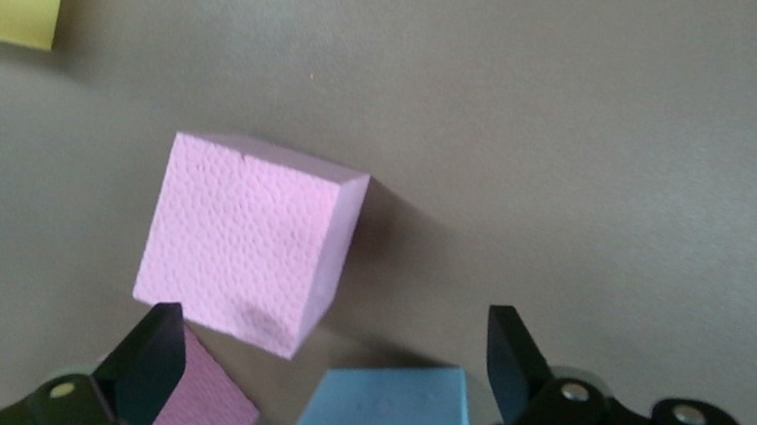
> I need to center on the pink block at pixel <251, 239>. Shift left or right? Don't guess: give "missing" if it isn't shown.
left
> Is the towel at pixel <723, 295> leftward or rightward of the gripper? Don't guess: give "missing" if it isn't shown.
missing
> Does the photo show a blue block? (Y/N)
Y
